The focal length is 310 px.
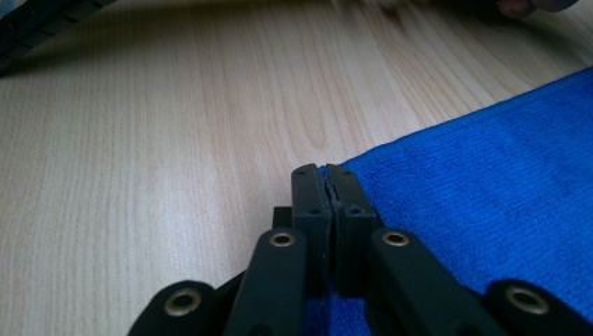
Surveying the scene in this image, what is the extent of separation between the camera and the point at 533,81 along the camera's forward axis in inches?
6.16

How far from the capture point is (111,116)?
12.5cm

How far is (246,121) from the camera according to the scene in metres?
0.130

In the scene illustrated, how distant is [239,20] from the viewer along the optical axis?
159mm

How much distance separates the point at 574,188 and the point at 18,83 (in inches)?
8.81

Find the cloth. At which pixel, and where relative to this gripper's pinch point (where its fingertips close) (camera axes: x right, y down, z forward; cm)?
[491, 184], offset (6.0, -0.1, -0.6)

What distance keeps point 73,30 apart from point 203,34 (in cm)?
6.2

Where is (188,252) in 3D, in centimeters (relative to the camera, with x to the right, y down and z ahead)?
(-3.7, 2.9, 10.3)

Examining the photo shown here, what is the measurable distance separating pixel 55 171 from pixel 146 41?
0.073 m

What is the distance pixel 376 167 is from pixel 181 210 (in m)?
0.071

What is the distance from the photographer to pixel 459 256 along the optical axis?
0.298 feet

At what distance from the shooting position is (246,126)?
12.8 cm

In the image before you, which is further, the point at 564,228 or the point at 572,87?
the point at 572,87

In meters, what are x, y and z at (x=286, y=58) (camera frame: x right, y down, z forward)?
(-0.005, -0.054, 0.149)

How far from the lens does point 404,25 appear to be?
6.61 inches

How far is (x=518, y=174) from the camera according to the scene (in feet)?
0.363

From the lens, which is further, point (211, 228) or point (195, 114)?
point (195, 114)

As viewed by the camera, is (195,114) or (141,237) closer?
(141,237)
